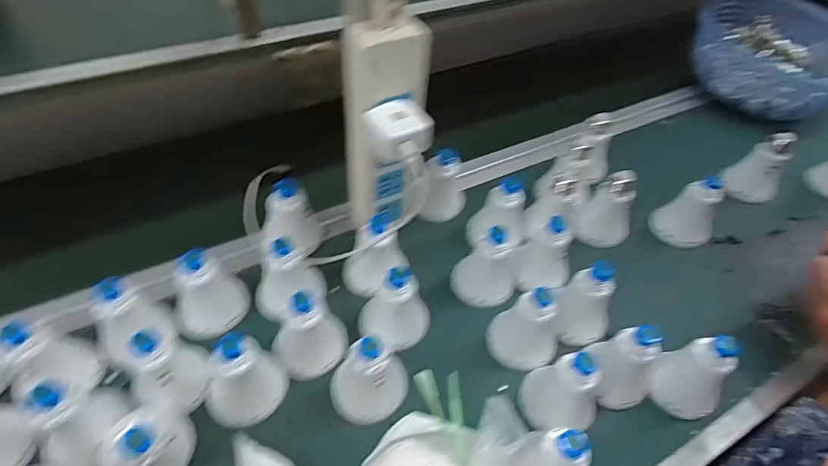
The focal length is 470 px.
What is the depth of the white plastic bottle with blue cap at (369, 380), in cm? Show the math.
Edge pixels: (367, 336), (367, 424)
True size ~ 7.6 cm
Size in pixels = 424 - 336 = 88 px
Distance = focal length * true size / size in pixels = 470 * 7.6 / 88 = 40.6 cm
